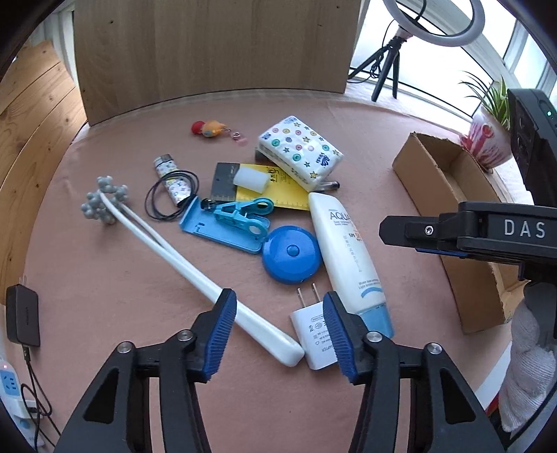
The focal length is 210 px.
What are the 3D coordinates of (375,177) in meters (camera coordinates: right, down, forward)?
(0.125, -0.078, 0.251)

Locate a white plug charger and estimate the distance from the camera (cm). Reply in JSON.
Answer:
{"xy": [313, 333], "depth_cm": 13.7}

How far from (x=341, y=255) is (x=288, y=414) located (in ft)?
0.44

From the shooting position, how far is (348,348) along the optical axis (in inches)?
2.84

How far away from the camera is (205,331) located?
0.259 feet

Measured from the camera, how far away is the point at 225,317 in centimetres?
9.4

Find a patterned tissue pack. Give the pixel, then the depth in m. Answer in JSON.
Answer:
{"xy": [301, 153], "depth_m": 0.193}

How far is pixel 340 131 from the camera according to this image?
0.29 m

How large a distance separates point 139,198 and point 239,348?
18.3 cm

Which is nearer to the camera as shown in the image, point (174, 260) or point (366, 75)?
point (174, 260)

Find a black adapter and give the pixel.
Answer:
(23, 319)

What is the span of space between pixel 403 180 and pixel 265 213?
0.20m

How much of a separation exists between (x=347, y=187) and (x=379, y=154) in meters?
0.11

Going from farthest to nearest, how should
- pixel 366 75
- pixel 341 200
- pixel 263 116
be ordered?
pixel 366 75
pixel 263 116
pixel 341 200

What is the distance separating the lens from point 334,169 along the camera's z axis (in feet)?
0.81

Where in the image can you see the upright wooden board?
(209, 52)

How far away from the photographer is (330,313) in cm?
10.2

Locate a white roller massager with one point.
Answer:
[167,249]

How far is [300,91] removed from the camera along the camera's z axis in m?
0.36

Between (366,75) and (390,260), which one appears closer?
(390,260)

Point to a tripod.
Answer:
(386, 66)

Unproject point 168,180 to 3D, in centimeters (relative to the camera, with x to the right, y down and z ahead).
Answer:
(-11.6, -6.0, 19.8)

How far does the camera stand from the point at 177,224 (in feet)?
0.61
